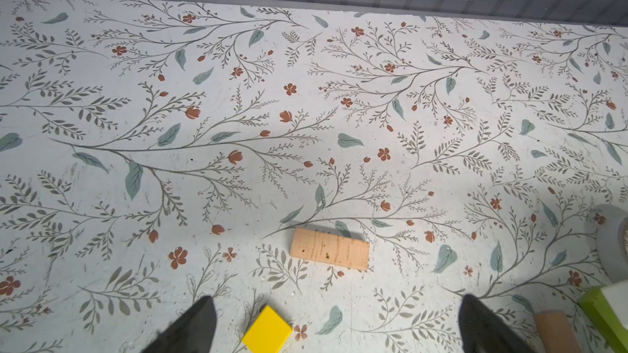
<question>Moving the gripper 3 inches ahead, are its fingertips left short of the tan bar? True or false?</question>
<answer>true</answer>
<question>What lateral direction should the gripper take to retreat from the yellow cube @ (x=267, y=335)?</question>
<answer>right</answer>
<question>If the gripper were moved 5 inches forward, would its fingertips pass beyond the yellow cube @ (x=267, y=335)? True or false?</question>
<answer>true</answer>
<question>Given the tan bar, is the yellow cube @ (x=267, y=335) down or up from it in the picture?</question>
<answer>down</answer>
